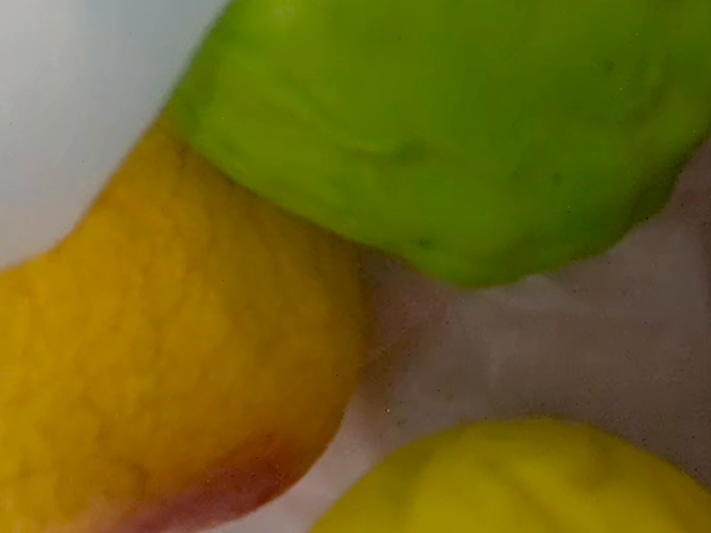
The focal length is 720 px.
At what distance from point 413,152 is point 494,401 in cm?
7.0

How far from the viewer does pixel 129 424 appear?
0.09 m

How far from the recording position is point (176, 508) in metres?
0.10

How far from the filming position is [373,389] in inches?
5.20

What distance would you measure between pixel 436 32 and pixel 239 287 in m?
0.05

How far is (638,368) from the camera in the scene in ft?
0.36

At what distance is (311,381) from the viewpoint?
10.1 centimetres

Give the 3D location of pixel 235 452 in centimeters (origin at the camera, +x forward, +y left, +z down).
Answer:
(9.7, 1.3, 2.1)

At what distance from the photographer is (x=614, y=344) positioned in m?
0.11

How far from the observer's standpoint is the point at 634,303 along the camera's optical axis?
0.361 ft

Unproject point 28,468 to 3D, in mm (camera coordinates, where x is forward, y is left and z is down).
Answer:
(93, 35, 20)

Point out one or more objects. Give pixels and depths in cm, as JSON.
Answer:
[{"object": "light green fruit", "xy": [462, 19], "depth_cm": 5.4}]

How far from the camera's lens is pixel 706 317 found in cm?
10.5
